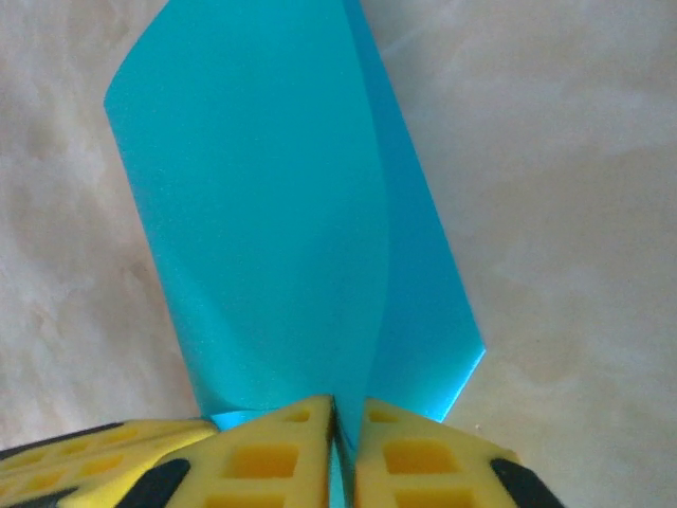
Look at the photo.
Q1. Need the farther of the point at [37, 300] and the point at [628, 286] from the camera.
A) the point at [628, 286] B) the point at [37, 300]
A1. B

Q2. Along the viewing direction, how far away is the point at [103, 322]?
A) 7 inches B) 4 inches
A2. A

Q3. Is the gap between the camera and the point at [218, 271] smaller than 10 inches?
A) No B) Yes
A3. B

Q4. Range to the point at [263, 301]?
A) 2 inches B) 4 inches
A4. B

Q5. How far away does the point at [120, 123] sit from the point where this was shot?
A) 5 inches B) 11 inches
A5. A

Q6. Determine whether the point at [651, 41] is located at a distance greater than 1.7 inches from the camera.
A) No B) Yes
A6. B

Q7. I'm wondering how far the point at [628, 286] is from the point at [37, 300].
A) 9 inches B) 16 inches
A7. A

Q8. distance the point at [103, 322] and the point at [651, 41]
A) 27 inches B) 14 inches C) 7 inches
A8. C

